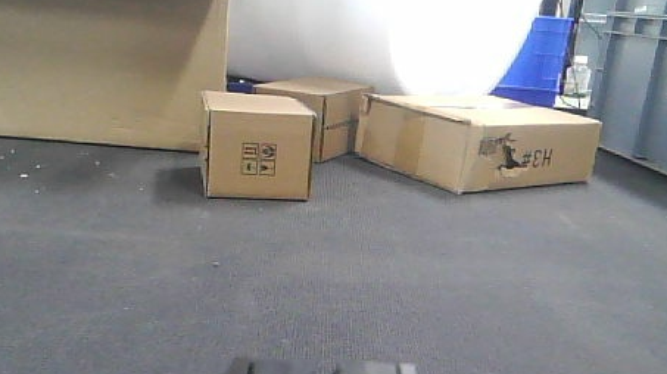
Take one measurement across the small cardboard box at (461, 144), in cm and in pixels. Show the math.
Physical size ≈ 32.1 cm
Edge pixels: (357, 143), (596, 146)
Size in the image = √((596 − 357)² + (146 − 143)²) = 239 px
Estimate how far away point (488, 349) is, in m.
0.494
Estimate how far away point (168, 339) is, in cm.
46.6
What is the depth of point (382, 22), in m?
1.024
